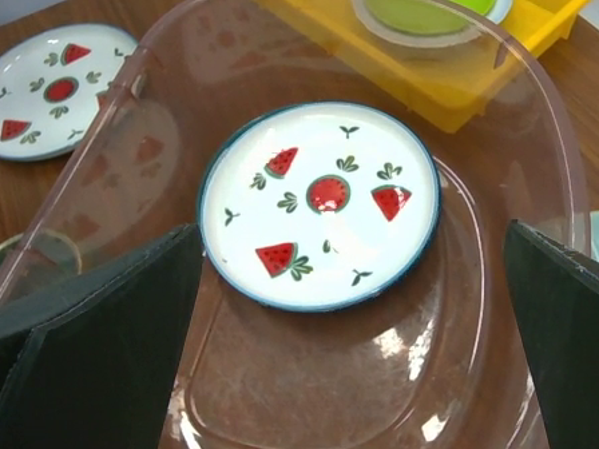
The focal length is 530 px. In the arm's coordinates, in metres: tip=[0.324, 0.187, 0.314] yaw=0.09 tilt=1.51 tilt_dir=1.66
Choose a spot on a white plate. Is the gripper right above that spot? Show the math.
White plate: at (320, 197)
Going straight down, the gripper lands at: (386, 429)
Error right in the image ~ -0.051 m
Error up in the image ~ 0.181 m
Image right, in the arm's axes = (cos(yaw), sin(yaw)) = (cos(0.09), sin(0.09)) = (0.996, 0.090)
Image up, in the arm's axes = (-sin(yaw), cos(yaw)) = (-0.090, 0.996)
Move = error right * image right + error up * image up = -0.051 * (0.996, 0.090) + 0.181 * (-0.090, 0.996) = (-0.067, 0.176) m
New position = tip + move = (0.324, 0.187) + (-0.067, 0.176) = (0.257, 0.363) m
Distance to move = sqrt((-0.067)**2 + 0.176**2) = 0.188 m
Lined up (within 0.02 m)? 0.188 >= 0.02, so no
